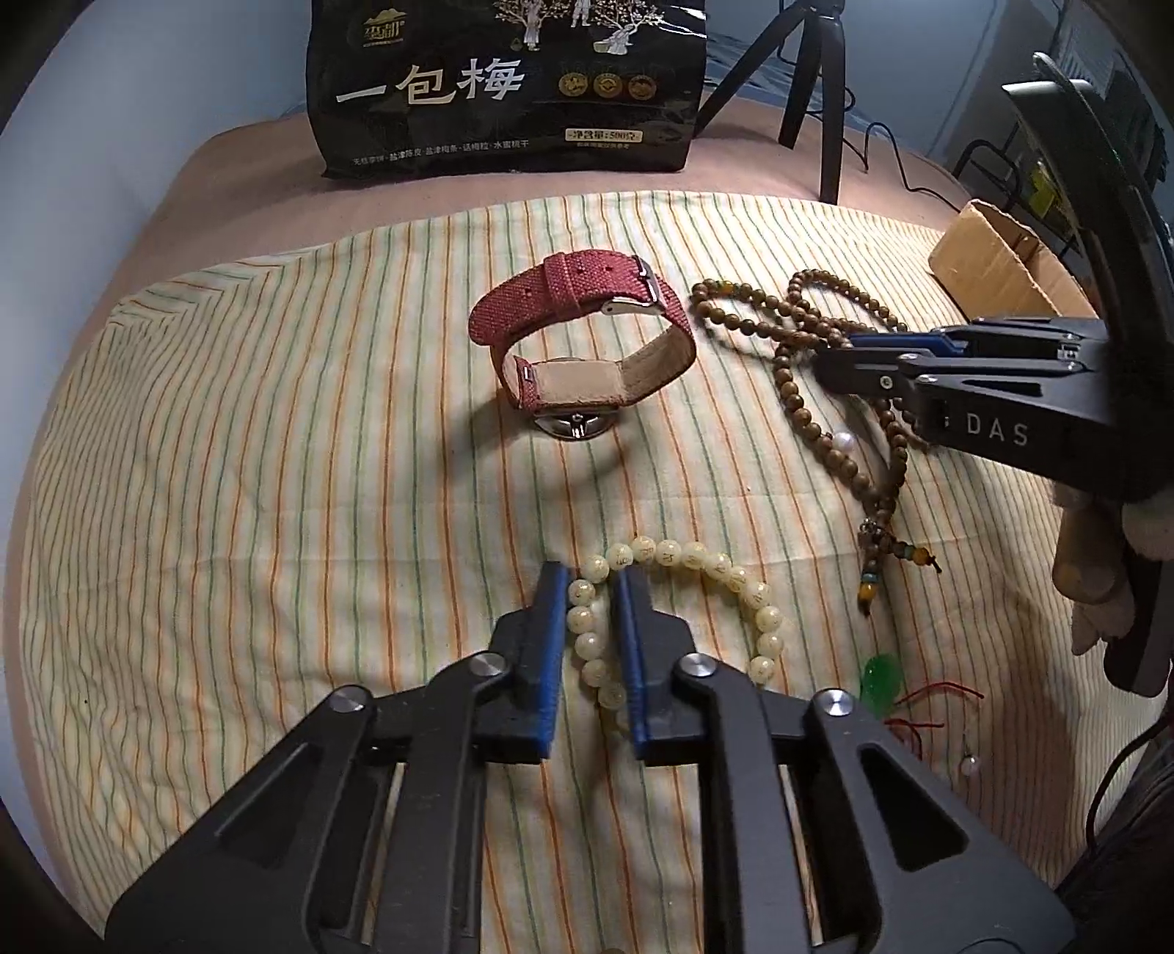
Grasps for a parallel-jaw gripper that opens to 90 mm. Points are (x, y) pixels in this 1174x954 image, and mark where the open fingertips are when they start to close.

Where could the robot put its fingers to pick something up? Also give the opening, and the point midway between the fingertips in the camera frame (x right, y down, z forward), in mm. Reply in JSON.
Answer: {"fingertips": [[442, 362], [714, 346]], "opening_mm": 82, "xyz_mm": [-1, -33, 129]}

